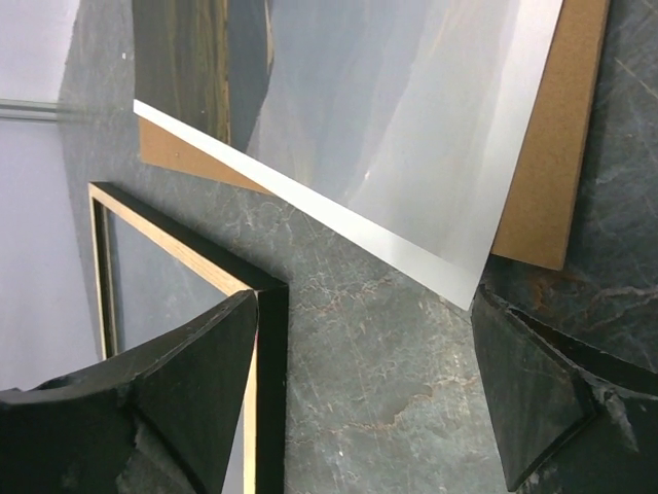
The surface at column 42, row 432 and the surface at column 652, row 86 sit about 138 millimetres from each other.
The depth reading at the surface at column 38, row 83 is 807 millimetres.
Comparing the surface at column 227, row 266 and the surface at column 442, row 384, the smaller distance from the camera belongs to the surface at column 442, row 384.
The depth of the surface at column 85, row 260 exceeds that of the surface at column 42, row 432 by 733 millimetres.
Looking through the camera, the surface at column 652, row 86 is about 103 millimetres away.
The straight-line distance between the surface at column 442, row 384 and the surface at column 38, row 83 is 901 millimetres.
